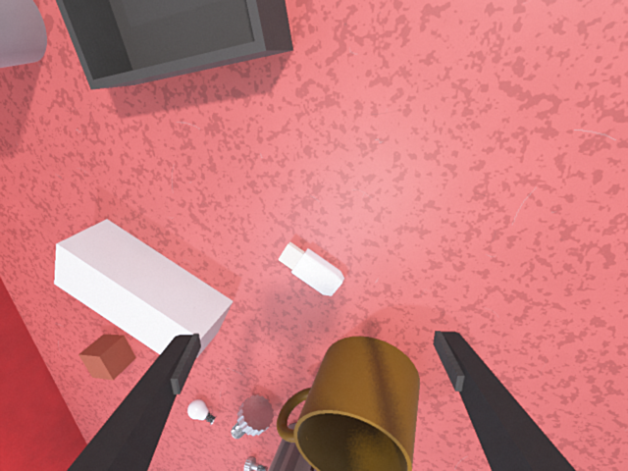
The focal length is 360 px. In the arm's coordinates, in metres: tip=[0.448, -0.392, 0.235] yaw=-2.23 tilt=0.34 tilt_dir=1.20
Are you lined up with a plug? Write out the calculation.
Plug: at (312, 269)
Going straight down, the gripper lands at: (386, 188)
Error right in the picture ≈ -0.052 m
Error up in the picture ≈ -0.070 m
Picture right, in the arm's axes = (cos(yaw), sin(yaw)) = (cos(-2.23), sin(-2.23)) = (-0.612, -0.790)
Picture up, in the arm's axes = (-sin(yaw), cos(yaw)) = (0.790, -0.612)
Move = error right × picture right + error up × picture up = -0.052 × (-0.612, -0.790) + (-0.070) × (0.790, -0.612) = (-0.023, 0.084) m
Target = tip + move = (0.448, -0.392) + (-0.023, 0.084) = (0.425, -0.308) m
Length of the move = √((-0.023)² + 0.084²) = 0.087 m
Lined up (within 0.02 m)? 0.087 ≥ 0.02, so no
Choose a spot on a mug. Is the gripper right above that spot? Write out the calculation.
Mug: at (363, 393)
Going straight down, the gripper lands at: (386, 188)
Error right in the picture ≈ 0.004 m
Error up in the picture ≈ -0.139 m
Picture right, in the arm's axes = (cos(yaw), sin(yaw)) = (cos(-2.23), sin(-2.23)) = (-0.612, -0.790)
Picture up, in the arm's axes = (-sin(yaw), cos(yaw)) = (0.790, -0.612)
Move = error right × picture right + error up × picture up = 0.004 × (-0.612, -0.790) + (-0.139) × (0.790, -0.612) = (-0.112, 0.082) m
Target = tip + move = (0.448, -0.392) + (-0.112, 0.082) = (0.336, -0.310) m
Length of the move = √((-0.112)² + 0.082²) = 0.139 m
Lined up (within 0.02 m)? 0.139 ≥ 0.02, so no
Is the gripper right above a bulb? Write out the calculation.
Bulb: at (200, 411)
Going straight down, the gripper lands at: (386, 188)
Error right in the picture ≈ -0.200 m
Error up in the picture ≈ -0.304 m
Picture right, in the arm's axes = (cos(yaw), sin(yaw)) = (cos(-2.23), sin(-2.23)) = (-0.612, -0.790)
Picture up, in the arm's axes = (-sin(yaw), cos(yaw)) = (0.790, -0.612)
Move = error right × picture right + error up × picture up = -0.200 × (-0.612, -0.790) + (-0.304) × (0.790, -0.612) = (-0.118, 0.344) m
Target = tip + move = (0.448, -0.392) + (-0.118, 0.344) = (0.330, -0.048) m
Length of the move = √((-0.118)² + 0.344²) = 0.364 m
Lined up (within 0.02 m)? 0.364 ≥ 0.02, so no
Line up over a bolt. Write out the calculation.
Bolt: at (253, 417)
Going straight down, the gripper lands at: (386, 188)
Error right in the picture ≈ -0.117 m
Error up in the picture ≈ -0.263 m
Picture right, in the arm's axes = (cos(yaw), sin(yaw)) = (cos(-2.23), sin(-2.23)) = (-0.612, -0.790)
Picture up, in the arm's axes = (-sin(yaw), cos(yaw)) = (0.790, -0.612)
Move = error right × picture right + error up × picture up = -0.117 × (-0.612, -0.790) + (-0.263) × (0.790, -0.612) = (-0.136, 0.253) m
Target = tip + move = (0.448, -0.392) + (-0.136, 0.253) = (0.312, -0.139) m
Length of the move = √((-0.136)² + 0.253²) = 0.287 m
Lined up to begin with (within 0.02 m)? 0.287 ≥ 0.02, so no
